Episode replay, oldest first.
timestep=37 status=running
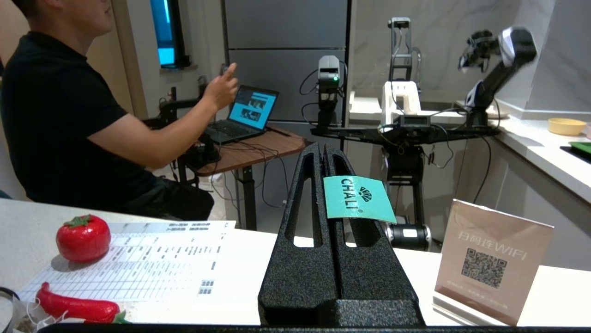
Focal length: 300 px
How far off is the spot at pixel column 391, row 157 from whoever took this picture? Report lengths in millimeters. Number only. 1271
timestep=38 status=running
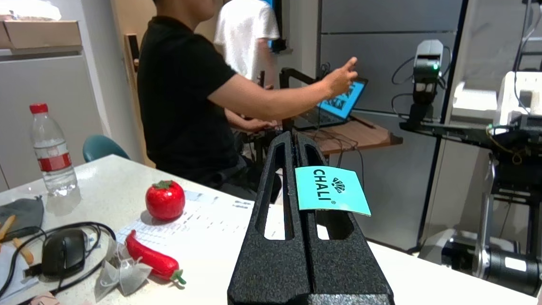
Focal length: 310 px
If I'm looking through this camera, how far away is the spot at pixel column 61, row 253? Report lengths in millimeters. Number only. 489
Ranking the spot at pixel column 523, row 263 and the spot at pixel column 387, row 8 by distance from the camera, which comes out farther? spot at pixel column 387, row 8
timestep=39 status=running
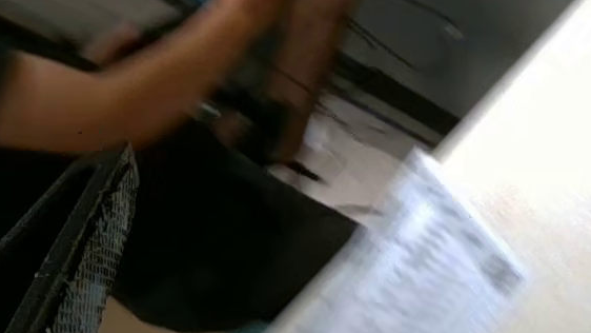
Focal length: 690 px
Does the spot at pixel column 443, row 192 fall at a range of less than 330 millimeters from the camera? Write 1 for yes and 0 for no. 0
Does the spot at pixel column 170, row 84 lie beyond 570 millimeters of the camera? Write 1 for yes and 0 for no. 1
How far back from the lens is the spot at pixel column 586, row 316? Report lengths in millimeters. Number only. 409
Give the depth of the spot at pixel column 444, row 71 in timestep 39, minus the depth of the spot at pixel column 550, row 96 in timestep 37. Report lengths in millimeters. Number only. 652
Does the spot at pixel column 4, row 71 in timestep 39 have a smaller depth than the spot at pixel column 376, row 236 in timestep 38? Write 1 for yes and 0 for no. 1
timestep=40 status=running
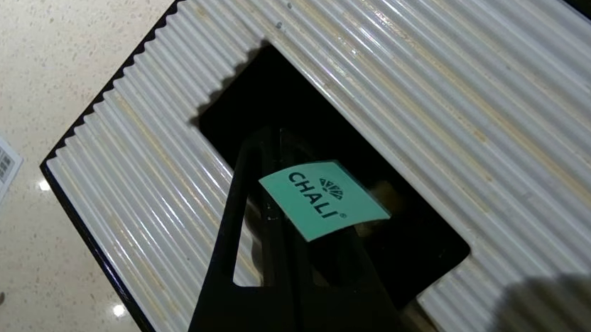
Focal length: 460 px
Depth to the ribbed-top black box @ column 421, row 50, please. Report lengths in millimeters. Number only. 109
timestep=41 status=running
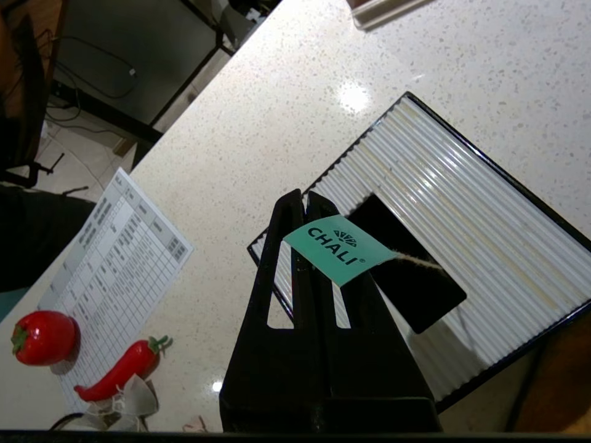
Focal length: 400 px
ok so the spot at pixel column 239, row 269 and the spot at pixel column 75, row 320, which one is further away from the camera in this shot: spot at pixel column 75, row 320
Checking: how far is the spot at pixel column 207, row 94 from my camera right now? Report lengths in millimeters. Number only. 524
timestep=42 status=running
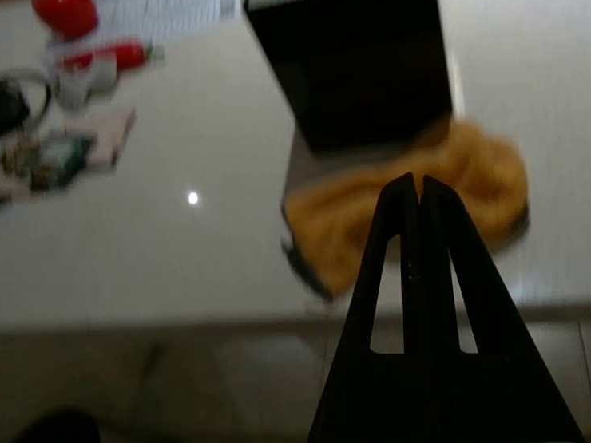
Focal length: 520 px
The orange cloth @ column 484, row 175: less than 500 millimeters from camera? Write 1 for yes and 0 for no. 1
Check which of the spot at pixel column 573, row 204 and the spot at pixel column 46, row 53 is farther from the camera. spot at pixel column 46, row 53
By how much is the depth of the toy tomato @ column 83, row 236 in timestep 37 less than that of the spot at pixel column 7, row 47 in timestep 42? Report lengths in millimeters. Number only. 363
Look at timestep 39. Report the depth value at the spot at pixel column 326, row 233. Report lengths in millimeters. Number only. 989
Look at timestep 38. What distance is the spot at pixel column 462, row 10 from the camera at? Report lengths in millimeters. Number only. 1297
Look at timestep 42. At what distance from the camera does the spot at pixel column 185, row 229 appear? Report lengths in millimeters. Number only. 481
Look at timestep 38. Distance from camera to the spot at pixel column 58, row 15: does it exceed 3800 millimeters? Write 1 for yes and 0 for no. 0
